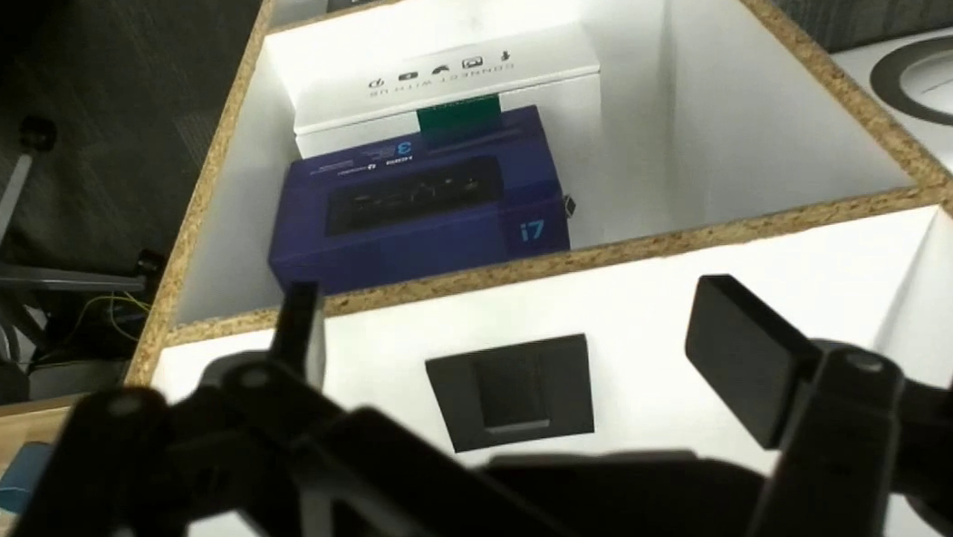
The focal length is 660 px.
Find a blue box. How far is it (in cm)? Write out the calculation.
Pixel: (403, 209)
Edges: (273, 232), (556, 176)
Span in the image = √((556 - 273)² + (232 - 176)²) = 288 px
Physical span ≈ 17.4 cm
Distance from the camera = focal length · physical span / span in the image = 660 · 17.4 / 288 = 39.9 cm
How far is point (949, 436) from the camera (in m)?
0.101
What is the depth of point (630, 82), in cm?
49.6
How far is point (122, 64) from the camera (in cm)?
129.4
